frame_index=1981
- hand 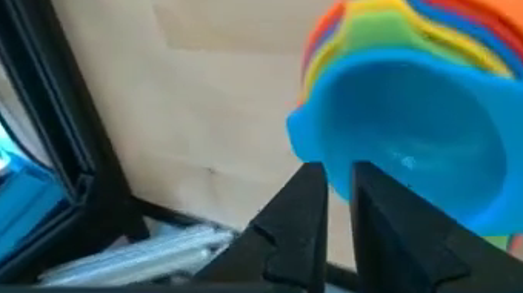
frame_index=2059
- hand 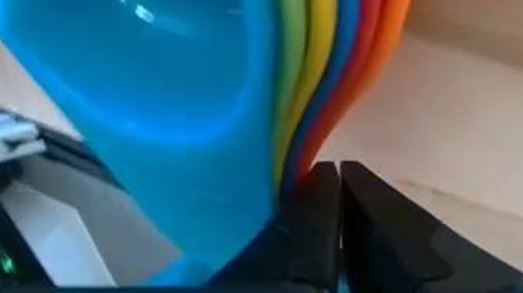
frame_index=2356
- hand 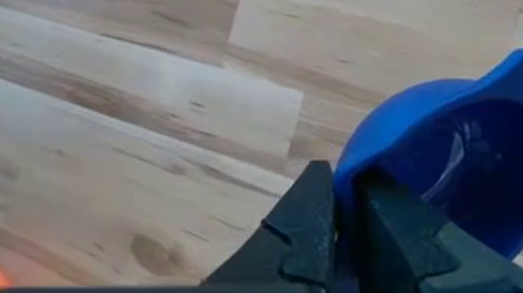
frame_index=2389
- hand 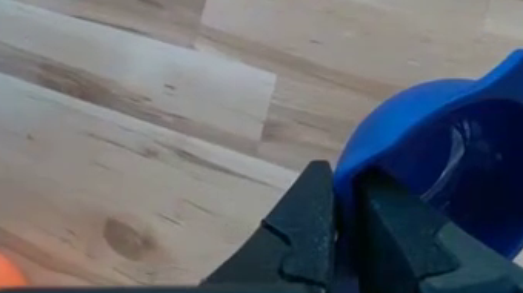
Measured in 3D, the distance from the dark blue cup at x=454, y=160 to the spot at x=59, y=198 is 9 in.
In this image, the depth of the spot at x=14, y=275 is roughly 12 in.
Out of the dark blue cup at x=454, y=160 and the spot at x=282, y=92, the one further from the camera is the spot at x=282, y=92.
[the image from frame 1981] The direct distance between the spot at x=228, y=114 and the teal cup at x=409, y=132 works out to 6 in.
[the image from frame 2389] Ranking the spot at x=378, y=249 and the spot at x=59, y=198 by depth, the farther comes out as the spot at x=59, y=198.
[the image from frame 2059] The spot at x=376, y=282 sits 3 in from the camera.
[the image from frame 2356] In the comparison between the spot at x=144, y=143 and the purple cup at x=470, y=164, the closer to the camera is the purple cup at x=470, y=164.
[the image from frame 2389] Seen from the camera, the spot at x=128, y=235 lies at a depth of 11 in.
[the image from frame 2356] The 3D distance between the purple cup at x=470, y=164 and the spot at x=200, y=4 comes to 8 in.
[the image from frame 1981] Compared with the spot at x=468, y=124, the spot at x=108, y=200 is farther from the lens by 11 in.
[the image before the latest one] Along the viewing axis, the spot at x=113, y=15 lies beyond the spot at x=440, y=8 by 3 in.
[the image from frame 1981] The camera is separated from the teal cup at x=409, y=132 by 6 in.
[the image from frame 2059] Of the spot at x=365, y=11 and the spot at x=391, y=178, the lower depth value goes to the spot at x=365, y=11.
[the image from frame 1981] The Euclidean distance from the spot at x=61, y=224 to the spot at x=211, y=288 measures 15 in.
